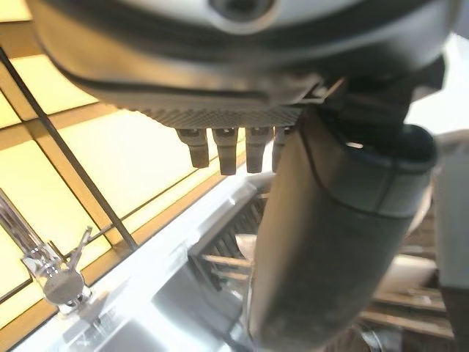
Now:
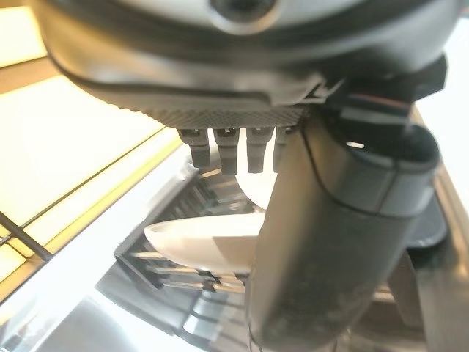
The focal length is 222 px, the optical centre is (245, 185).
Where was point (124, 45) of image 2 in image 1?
on the gripper
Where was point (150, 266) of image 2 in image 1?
[214, 270]
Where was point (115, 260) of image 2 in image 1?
[187, 260]
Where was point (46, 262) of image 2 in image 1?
[132, 252]
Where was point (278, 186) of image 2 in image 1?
on the gripper
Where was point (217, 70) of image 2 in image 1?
on the gripper
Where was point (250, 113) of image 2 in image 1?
on the gripper
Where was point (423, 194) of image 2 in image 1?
on the gripper
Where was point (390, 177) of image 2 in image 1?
on the gripper
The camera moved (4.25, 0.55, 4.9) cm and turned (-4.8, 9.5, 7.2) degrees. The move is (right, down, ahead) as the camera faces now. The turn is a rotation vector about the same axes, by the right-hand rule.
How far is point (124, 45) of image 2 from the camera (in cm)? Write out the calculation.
Match in image 1: it moves with the camera, so can't triangulate
Estimated depth: about 4.3 cm
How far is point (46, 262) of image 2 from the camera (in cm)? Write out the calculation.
Match in image 1: (132, 252)
Lens distortion: small
Without the rotation = (132, 252) rotated by (4.8, -9.5, -7.2) degrees = (94, 255)
Disparity in x = 94 - 46 = 48 px
Pixels from centre = 94 - 245 = -151 px
Depth = (focal length * move right - pixels from centre * move ahead) / disparity = (222 * 4.25 - (-151) * 4.9) / 48 = (943.5 - (-739.9)) / 48 = 1683.4 / 48 = 35.1 cm
